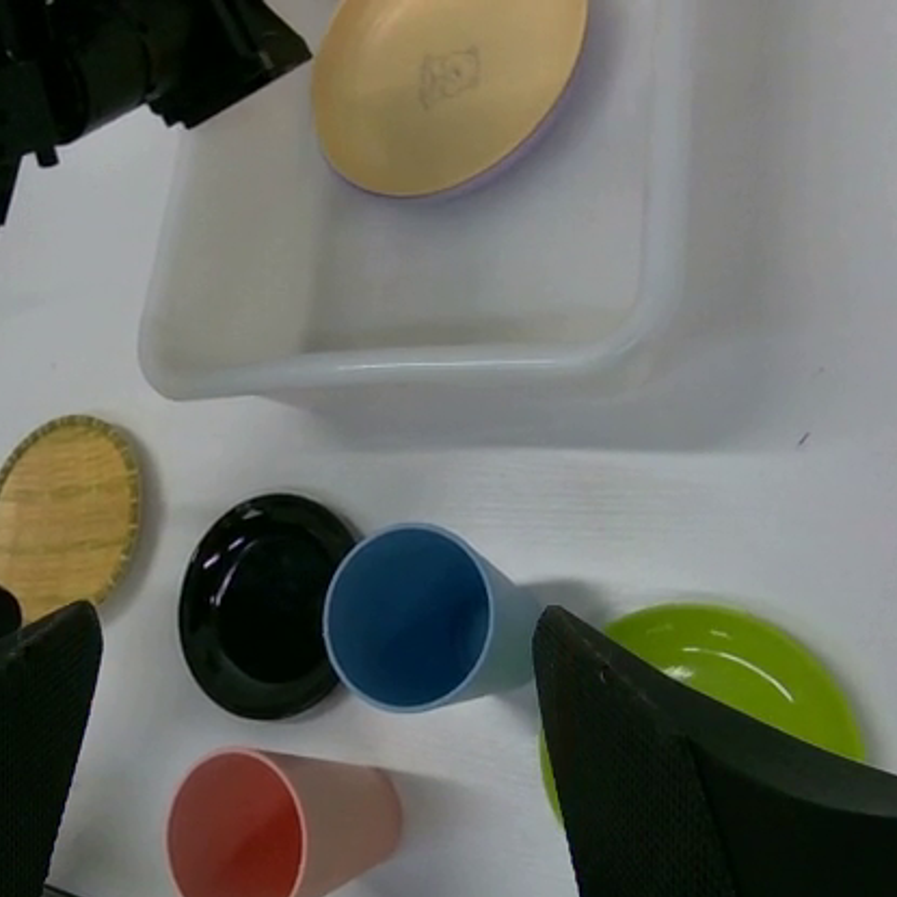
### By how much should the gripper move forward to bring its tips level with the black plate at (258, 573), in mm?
260mm

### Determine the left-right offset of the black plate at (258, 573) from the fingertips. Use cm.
left by 5.7cm

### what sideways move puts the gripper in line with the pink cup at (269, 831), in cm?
left by 3.9cm

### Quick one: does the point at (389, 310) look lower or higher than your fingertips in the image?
higher

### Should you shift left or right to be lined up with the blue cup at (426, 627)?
right

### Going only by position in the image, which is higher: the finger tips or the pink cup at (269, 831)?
the finger tips

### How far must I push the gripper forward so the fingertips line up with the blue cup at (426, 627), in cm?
17.3cm

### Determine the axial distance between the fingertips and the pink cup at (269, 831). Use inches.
3.4in

